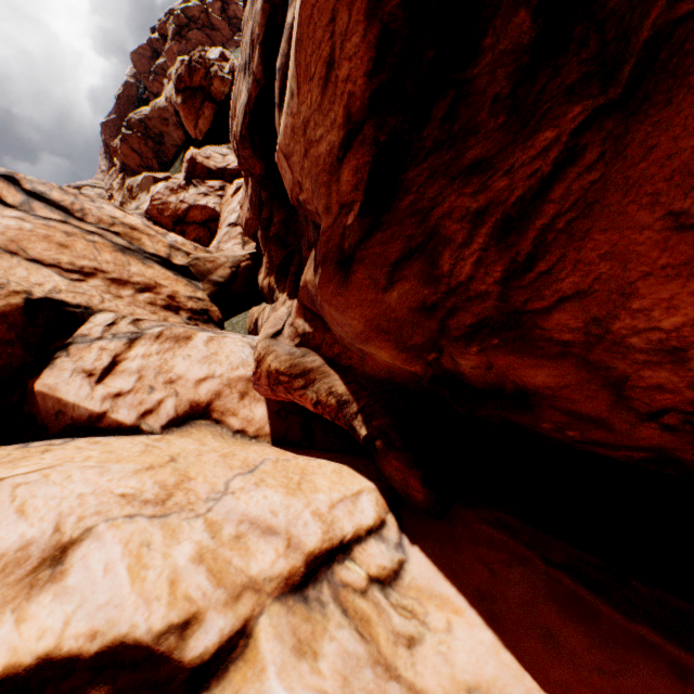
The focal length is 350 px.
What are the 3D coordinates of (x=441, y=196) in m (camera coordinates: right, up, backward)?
(1.40, 2.21, -5.11)

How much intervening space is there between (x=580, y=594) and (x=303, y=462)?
5556 mm

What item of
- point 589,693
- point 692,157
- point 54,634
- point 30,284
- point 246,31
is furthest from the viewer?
point 30,284

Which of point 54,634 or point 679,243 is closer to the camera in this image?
point 679,243

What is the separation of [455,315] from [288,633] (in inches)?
217

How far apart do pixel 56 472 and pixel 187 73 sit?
73304 mm

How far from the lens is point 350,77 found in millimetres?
4910

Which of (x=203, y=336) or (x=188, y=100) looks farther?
(x=188, y=100)

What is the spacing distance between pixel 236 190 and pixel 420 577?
32.3m

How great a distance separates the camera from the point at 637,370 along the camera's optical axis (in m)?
3.81

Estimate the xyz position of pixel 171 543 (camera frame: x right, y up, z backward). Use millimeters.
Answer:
(-3099, -3483, -6141)

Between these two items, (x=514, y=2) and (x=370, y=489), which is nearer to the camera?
(x=514, y=2)

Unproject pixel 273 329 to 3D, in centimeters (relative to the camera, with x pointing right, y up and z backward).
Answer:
(-213, 52, -1009)

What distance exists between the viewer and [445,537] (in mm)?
6352

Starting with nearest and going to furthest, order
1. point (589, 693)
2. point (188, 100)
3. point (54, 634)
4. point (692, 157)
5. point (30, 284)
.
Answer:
1. point (692, 157)
2. point (589, 693)
3. point (54, 634)
4. point (30, 284)
5. point (188, 100)

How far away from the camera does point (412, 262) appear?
5.51 metres

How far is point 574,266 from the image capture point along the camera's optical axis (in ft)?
13.4

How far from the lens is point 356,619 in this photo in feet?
18.1

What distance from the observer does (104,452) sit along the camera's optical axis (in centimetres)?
916

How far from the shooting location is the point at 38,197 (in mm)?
16562

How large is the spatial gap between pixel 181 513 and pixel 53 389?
7693 millimetres

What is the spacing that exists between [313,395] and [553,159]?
21.1 ft

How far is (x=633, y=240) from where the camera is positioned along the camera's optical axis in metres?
3.56
